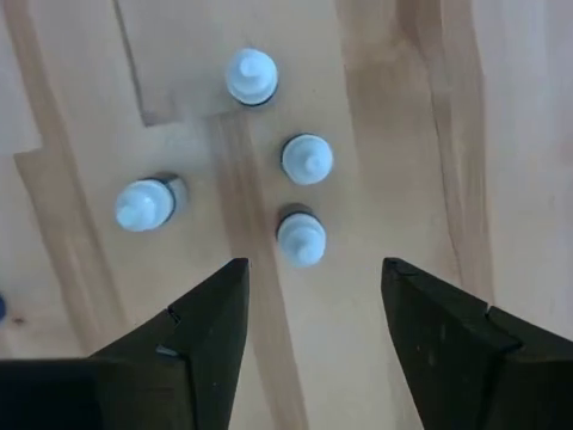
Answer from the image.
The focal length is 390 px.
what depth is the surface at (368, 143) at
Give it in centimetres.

16.9 cm

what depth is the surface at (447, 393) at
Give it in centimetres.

7.7 cm

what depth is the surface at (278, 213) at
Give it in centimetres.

17.3 cm

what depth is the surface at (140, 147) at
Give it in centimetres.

16.5 cm

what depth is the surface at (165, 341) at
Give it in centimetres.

6.2 cm

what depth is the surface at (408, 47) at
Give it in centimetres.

16.2 cm

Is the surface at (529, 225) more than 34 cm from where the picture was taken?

nope

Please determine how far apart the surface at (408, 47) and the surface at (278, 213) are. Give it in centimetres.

9.0 cm

